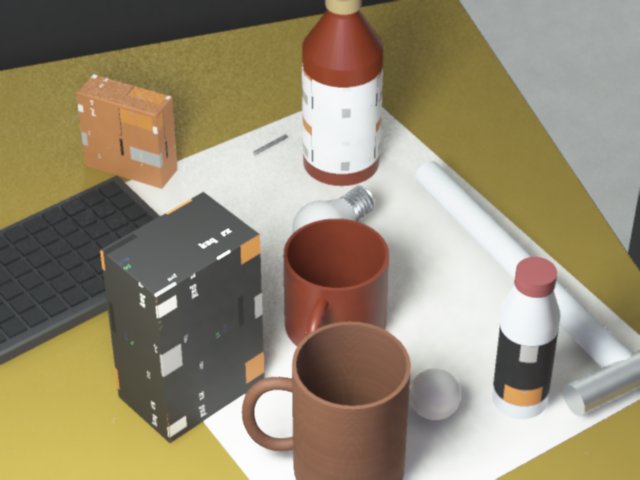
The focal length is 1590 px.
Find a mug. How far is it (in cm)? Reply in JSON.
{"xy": [334, 265], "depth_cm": 131.1}
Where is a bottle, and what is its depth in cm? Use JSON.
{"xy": [527, 341], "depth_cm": 116.7}
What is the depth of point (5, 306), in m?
1.290
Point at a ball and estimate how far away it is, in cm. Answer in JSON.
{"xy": [435, 394], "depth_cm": 119.7}
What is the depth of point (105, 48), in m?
1.753
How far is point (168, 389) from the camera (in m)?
1.167
